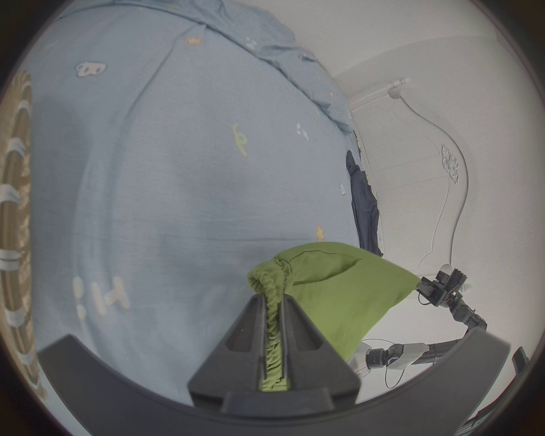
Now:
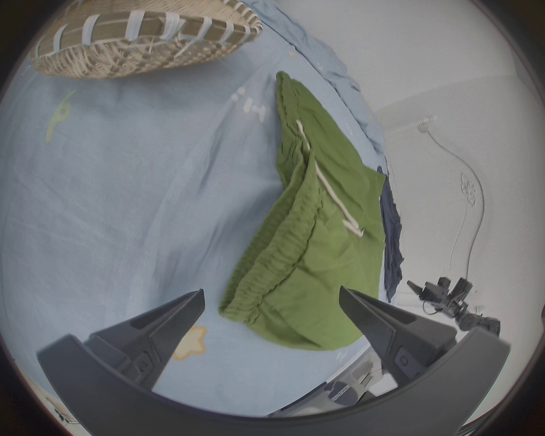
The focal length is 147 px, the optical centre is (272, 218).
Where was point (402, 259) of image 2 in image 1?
[381, 253]
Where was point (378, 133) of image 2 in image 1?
[344, 111]
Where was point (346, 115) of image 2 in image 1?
[299, 105]
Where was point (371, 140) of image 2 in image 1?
[335, 121]
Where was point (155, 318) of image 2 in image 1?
on the gripper
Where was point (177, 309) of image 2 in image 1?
on the gripper
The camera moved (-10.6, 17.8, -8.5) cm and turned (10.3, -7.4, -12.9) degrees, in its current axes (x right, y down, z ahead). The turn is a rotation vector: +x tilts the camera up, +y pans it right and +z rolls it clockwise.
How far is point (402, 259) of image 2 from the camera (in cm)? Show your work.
Same point in image 1: (381, 253)
Lens distortion: too large to triangulate
Depth by eye ≈ 54.2 cm
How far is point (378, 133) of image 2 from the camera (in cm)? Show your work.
Same point in image 1: (344, 111)
Lens distortion: too large to triangulate
Depth by eye ≈ 65.1 cm
